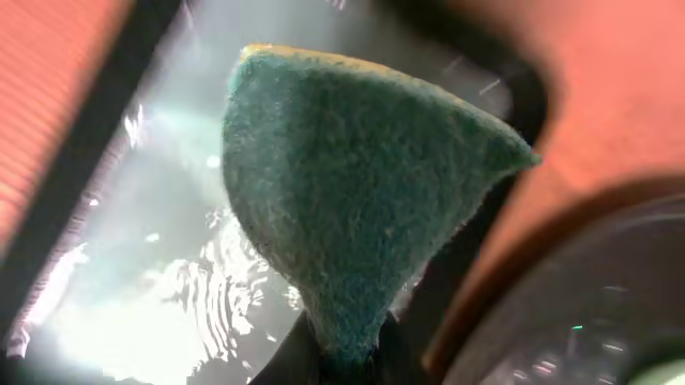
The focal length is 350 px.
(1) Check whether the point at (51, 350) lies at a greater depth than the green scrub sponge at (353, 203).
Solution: yes
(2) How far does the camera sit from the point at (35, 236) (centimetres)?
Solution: It's 17.7 centimetres away.
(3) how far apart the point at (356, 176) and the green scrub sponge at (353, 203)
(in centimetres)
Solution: 0.5 centimetres
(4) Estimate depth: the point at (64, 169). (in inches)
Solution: The camera is 6.9 inches from the point at (64, 169).
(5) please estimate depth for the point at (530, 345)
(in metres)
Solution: About 0.224 metres.
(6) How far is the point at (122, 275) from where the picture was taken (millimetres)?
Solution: The camera is 183 millimetres from the point at (122, 275).
